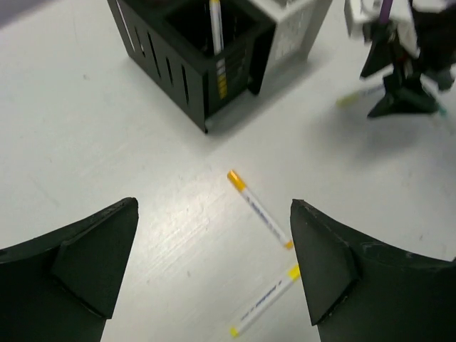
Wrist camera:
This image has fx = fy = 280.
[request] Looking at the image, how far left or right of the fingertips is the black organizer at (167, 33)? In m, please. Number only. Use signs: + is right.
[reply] -0.055
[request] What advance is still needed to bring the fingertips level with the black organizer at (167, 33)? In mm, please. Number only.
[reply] 218
